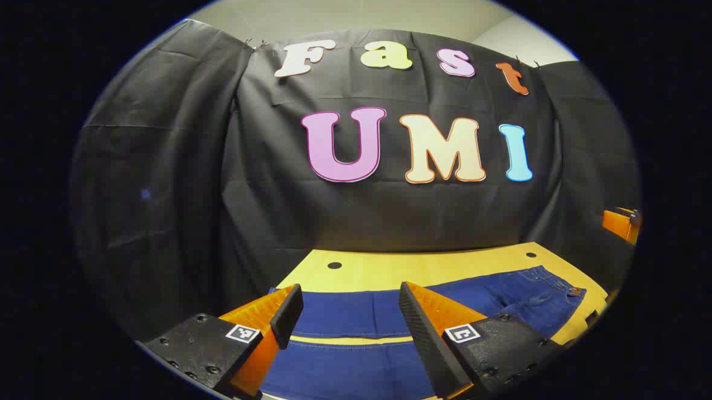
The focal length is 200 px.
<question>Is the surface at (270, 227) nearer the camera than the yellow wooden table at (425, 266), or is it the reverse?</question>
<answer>the yellow wooden table at (425, 266)</answer>
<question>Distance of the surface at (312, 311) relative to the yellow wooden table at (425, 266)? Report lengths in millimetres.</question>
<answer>399 millimetres</answer>
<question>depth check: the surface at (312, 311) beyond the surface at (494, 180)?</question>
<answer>no</answer>
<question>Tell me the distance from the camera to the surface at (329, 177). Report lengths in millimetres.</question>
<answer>667 millimetres</answer>
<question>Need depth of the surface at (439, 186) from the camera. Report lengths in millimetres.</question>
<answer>656 millimetres</answer>
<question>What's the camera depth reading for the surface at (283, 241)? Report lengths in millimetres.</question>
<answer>712 millimetres</answer>
